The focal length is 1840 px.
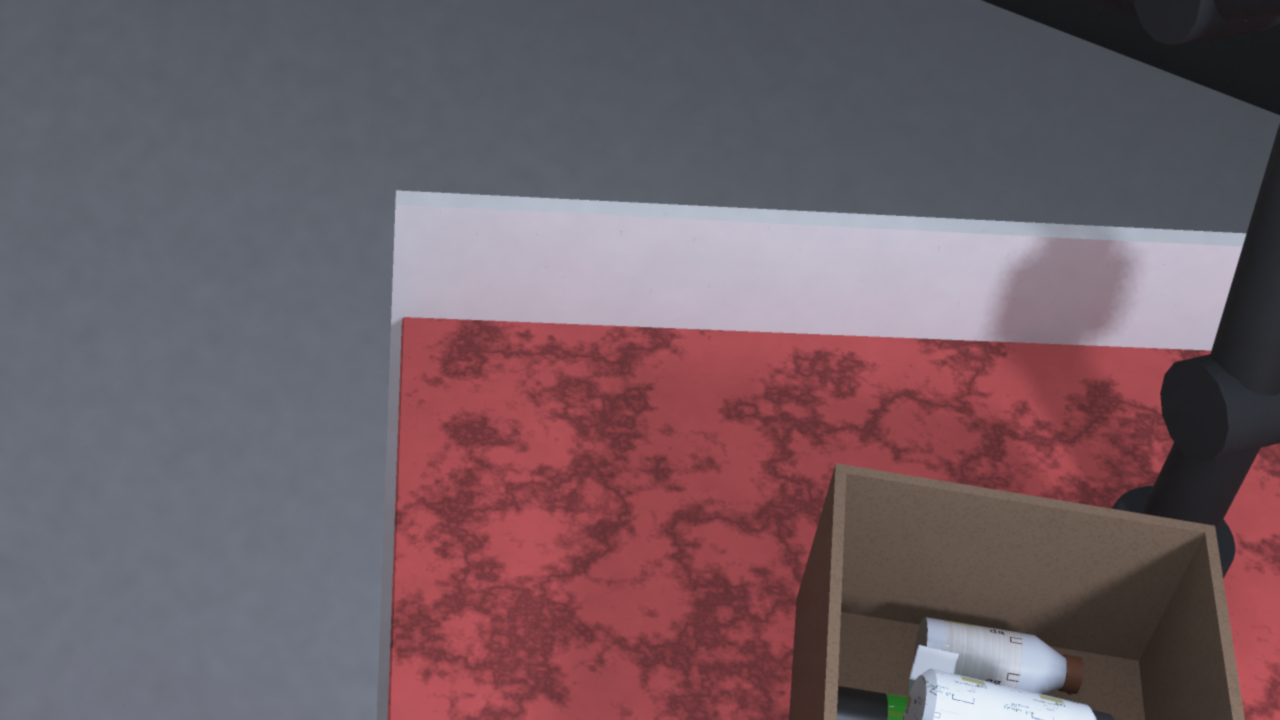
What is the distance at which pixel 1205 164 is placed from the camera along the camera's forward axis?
3.425 meters

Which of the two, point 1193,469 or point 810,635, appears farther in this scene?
point 1193,469

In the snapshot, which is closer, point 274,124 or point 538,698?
point 538,698

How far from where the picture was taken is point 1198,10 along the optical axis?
141.1 cm

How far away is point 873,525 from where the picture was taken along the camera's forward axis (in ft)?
4.804

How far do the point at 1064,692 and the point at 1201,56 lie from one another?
7.746ft

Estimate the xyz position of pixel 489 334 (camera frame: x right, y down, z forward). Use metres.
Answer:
(-0.142, -0.024, 1.734)

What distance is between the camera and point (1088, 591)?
149.0 cm

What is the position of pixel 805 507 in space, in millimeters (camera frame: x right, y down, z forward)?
(146, 130, 1626)

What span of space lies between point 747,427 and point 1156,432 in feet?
1.303

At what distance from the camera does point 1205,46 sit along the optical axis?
11.685 ft

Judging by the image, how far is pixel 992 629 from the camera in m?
1.483

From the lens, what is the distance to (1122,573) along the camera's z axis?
147.1cm

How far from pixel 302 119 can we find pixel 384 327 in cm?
53.8

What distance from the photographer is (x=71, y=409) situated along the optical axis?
2.654m

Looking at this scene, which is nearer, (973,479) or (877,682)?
(877,682)

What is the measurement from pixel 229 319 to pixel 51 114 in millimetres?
593
